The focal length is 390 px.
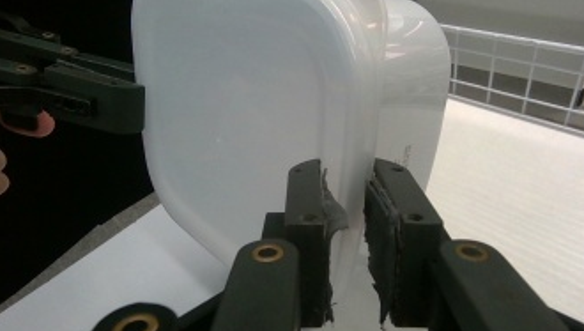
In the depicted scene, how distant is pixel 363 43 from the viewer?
96mm

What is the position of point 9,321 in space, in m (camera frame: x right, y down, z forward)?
(-0.332, 0.184, 0.465)

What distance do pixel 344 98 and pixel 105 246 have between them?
0.524m

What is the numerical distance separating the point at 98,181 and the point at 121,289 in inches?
29.29

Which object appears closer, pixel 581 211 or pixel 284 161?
pixel 284 161

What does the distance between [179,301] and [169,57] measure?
0.339 m

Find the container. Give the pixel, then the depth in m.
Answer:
(259, 91), 0.142 m

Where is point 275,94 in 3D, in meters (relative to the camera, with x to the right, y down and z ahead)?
(-0.006, -0.025, 0.134)

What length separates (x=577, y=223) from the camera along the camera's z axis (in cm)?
18.7

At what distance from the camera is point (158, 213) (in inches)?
22.05

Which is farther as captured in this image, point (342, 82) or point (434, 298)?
point (342, 82)

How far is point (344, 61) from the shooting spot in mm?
97

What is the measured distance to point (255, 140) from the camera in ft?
0.524

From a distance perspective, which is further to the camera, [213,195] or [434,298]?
[213,195]

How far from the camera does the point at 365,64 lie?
9.6cm

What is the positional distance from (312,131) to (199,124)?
7.5cm

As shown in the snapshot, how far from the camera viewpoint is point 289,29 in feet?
0.364

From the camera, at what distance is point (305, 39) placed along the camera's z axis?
10.6 cm
